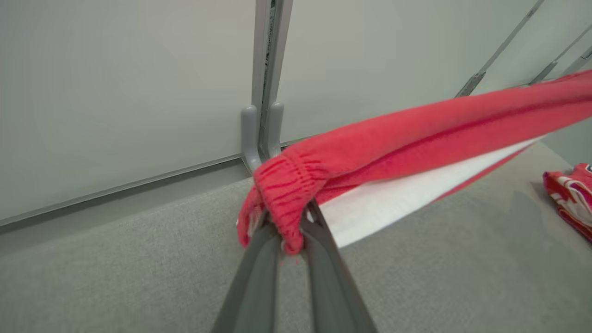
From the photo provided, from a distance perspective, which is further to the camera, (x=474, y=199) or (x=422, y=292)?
(x=474, y=199)

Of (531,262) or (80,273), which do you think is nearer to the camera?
(80,273)

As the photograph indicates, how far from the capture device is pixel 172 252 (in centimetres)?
22.1

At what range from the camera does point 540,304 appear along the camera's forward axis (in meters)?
0.244

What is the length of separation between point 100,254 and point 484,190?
0.512 metres

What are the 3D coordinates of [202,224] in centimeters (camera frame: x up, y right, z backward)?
(-5.3, -10.0, -24.5)

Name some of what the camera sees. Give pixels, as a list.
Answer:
- red garment (416,134)

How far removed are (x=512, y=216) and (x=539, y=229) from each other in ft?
0.152

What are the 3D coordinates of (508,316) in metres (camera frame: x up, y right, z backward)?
(-0.151, 0.227, -0.228)

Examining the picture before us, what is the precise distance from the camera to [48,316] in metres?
0.170

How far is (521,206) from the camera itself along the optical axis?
346 mm

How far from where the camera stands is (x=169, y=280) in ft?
0.671

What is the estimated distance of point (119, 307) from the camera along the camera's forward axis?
0.602 feet

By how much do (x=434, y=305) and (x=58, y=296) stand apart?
13.60 inches

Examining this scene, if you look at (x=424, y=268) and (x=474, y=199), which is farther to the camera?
(x=474, y=199)

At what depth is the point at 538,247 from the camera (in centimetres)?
29.9

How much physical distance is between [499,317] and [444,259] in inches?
2.95

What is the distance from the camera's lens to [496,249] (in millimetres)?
283
